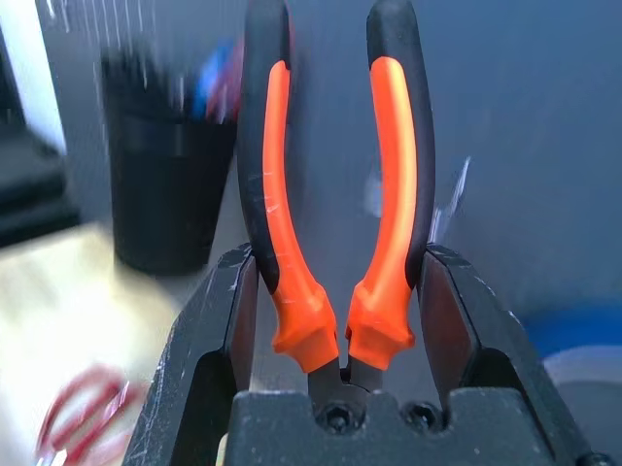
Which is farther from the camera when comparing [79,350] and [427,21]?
[79,350]

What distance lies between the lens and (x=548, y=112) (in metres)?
0.162

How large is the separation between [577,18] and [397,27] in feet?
0.269

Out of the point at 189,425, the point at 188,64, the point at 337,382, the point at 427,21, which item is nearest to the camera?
the point at 189,425

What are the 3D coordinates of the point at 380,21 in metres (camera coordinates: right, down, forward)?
(0.023, -0.066, 0.122)

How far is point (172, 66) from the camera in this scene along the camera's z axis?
340 millimetres

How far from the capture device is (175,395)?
0.251 ft

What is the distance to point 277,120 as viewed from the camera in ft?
0.407

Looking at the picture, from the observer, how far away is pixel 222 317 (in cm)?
9.6

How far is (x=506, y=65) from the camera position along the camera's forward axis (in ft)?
0.551

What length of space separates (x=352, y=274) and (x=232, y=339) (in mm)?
183

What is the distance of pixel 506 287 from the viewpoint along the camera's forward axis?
0.197 m

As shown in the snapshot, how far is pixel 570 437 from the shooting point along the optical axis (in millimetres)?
68

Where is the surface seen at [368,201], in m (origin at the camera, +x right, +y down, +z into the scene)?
(0.038, -0.018, 0.240)

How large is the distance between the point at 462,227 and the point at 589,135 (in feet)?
0.225

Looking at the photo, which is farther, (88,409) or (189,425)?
(88,409)

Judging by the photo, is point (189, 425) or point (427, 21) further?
point (427, 21)

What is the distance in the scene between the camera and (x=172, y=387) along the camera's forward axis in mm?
78

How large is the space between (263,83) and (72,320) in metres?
0.468

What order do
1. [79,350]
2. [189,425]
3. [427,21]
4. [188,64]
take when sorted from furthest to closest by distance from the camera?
1. [79,350]
2. [188,64]
3. [427,21]
4. [189,425]

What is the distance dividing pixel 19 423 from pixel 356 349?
1.290 feet

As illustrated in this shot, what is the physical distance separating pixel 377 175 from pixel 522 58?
92 mm

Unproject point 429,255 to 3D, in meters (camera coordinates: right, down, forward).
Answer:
(0.039, 0.008, 0.123)
